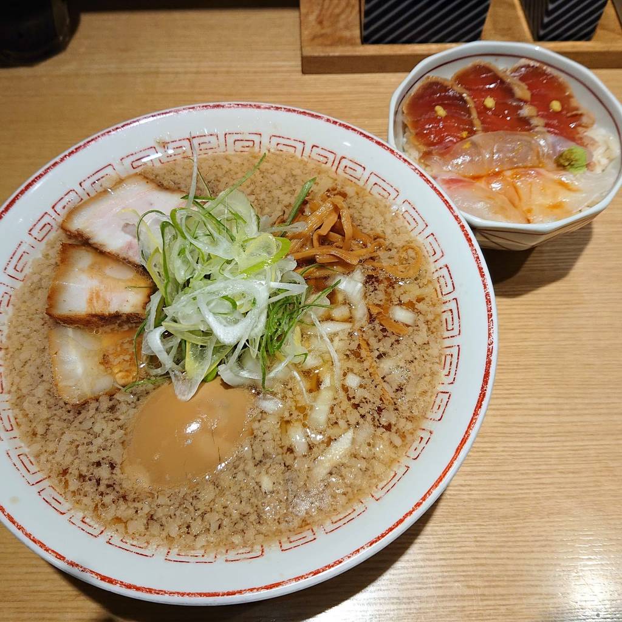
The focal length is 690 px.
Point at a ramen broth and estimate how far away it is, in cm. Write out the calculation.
Position in the image: (244, 427)
Edges: (51, 480), (437, 309)
Apparent size = sqrt((437 - 51)^2 + (480 - 309)^2) = 422 px
True size: about 16.9 cm
Depth = focal length * true size / apparent size = 690 * 16.9 / 422 = 27.6 cm
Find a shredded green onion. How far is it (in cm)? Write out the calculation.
Position in the image: (222, 292)
Edges: (195, 156), (227, 382)
Apparent size = sqrt((227 - 195)^2 + (382 - 156)^2) = 228 px
True size: about 9.3 cm
Depth = focal length * true size / apparent size = 690 * 9.3 / 228 = 28.1 cm
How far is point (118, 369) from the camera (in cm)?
28.6
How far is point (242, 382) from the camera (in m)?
0.283
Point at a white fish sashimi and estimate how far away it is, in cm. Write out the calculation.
Position in the image: (498, 153)
Edges: (422, 162), (589, 152)
Apparent size = sqrt((589 - 422)^2 + (162 - 152)^2) = 167 px
True size: about 8.0 cm
Depth = focal length * true size / apparent size = 690 * 8.0 / 167 = 33.1 cm
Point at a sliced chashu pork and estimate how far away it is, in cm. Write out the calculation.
Position in the image: (119, 215)
Edges: (75, 237), (178, 191)
Apparent size = sqrt((178 - 75)^2 + (237 - 191)^2) = 113 px
True size: about 5.0 cm
Depth = focal length * true size / apparent size = 690 * 5.0 / 113 = 30.5 cm
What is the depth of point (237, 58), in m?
0.414
